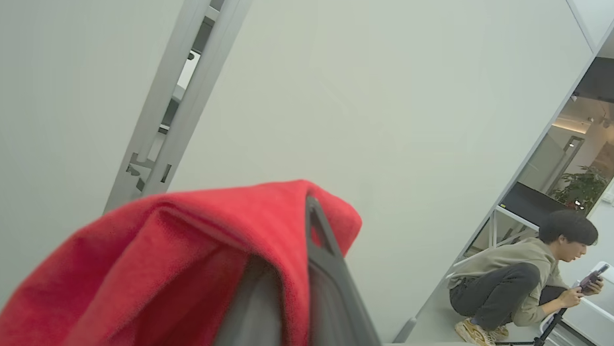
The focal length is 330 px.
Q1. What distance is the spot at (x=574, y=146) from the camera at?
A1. 129.0 inches

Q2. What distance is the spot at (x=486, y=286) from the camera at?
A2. 68.6 inches

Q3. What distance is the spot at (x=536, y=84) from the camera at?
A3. 37.6 inches

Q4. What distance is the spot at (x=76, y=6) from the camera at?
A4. 16.9 inches

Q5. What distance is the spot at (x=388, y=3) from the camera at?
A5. 25.3 inches

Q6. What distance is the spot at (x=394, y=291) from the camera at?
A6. 40.6 inches

